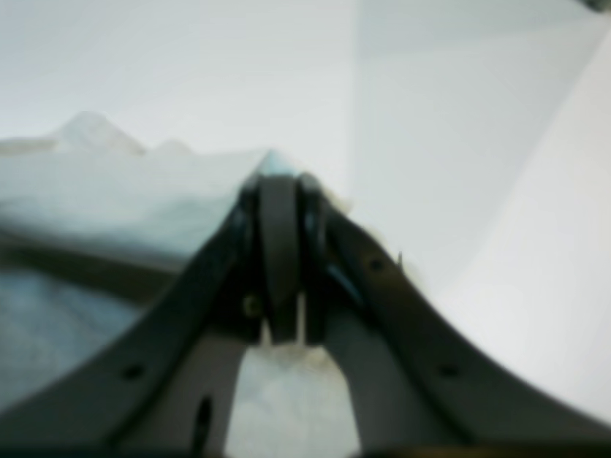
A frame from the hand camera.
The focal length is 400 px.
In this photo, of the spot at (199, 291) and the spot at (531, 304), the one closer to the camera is the spot at (199, 291).
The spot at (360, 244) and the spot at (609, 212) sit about 8.9 inches from each other.
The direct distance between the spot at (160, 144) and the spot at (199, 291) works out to 6.4 inches.
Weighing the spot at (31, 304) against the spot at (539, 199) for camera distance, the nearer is the spot at (31, 304).
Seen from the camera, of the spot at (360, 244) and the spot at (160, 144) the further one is the spot at (160, 144).
